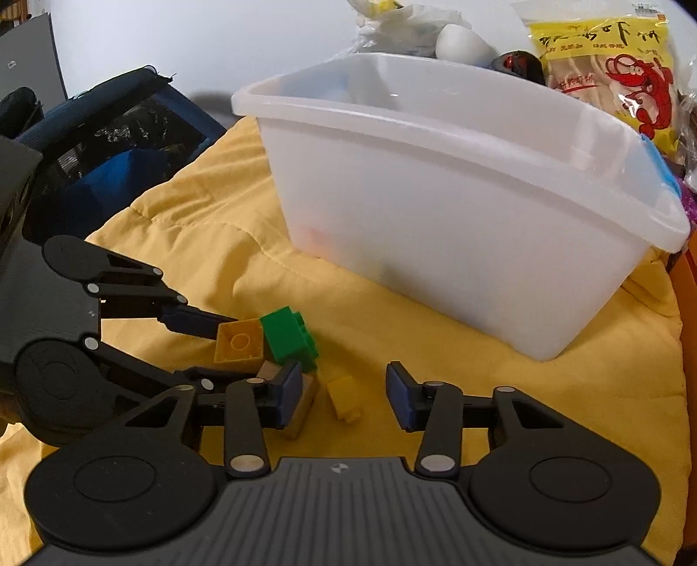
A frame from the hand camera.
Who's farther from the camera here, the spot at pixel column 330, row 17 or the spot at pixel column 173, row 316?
spot at pixel column 330, row 17

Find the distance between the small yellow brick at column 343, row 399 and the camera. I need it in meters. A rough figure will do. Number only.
0.17

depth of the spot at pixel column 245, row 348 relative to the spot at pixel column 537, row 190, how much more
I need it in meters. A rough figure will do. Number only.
0.07

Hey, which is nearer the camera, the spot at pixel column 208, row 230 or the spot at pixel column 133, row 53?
spot at pixel column 208, row 230

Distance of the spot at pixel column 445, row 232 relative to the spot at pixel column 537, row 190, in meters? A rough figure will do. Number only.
0.06

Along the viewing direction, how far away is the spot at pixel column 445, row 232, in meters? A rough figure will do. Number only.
0.17

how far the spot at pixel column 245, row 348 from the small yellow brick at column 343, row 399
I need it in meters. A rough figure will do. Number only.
0.06

